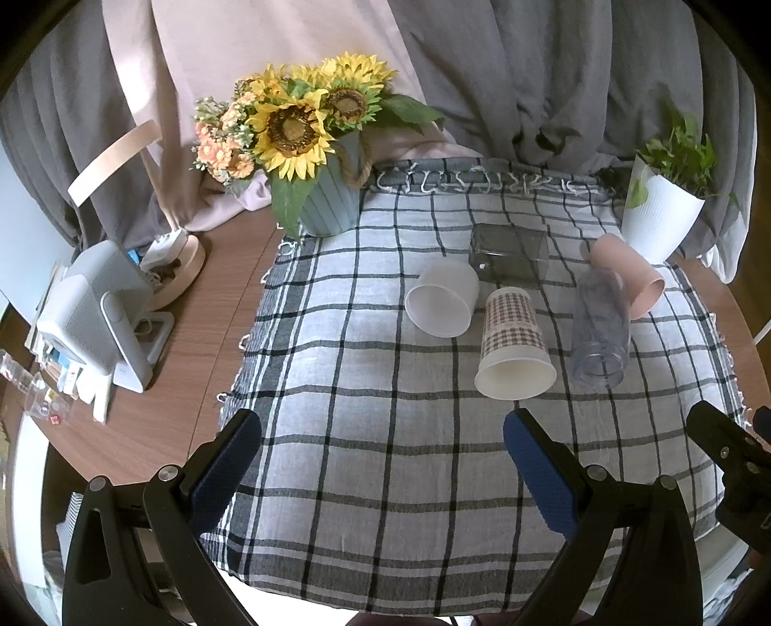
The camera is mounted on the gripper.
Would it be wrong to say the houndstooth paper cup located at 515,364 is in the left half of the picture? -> yes
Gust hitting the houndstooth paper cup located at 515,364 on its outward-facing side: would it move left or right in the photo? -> left
